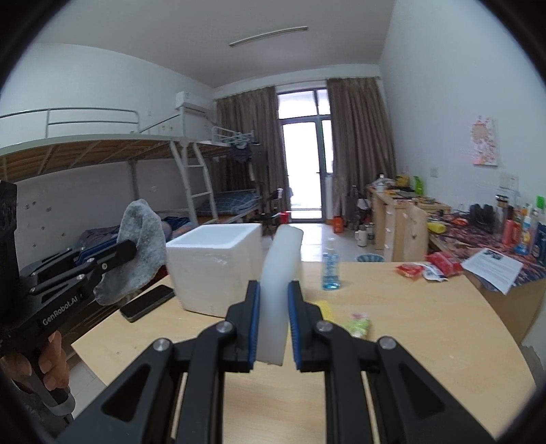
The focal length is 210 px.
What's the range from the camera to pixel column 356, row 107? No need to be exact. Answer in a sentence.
I'd say 2.9 m.

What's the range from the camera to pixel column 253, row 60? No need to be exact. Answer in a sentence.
I'd say 2.7 m.

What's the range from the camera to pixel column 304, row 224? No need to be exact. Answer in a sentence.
I'd say 3.9 m.

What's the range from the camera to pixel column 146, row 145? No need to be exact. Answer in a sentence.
I'd say 1.7 m.

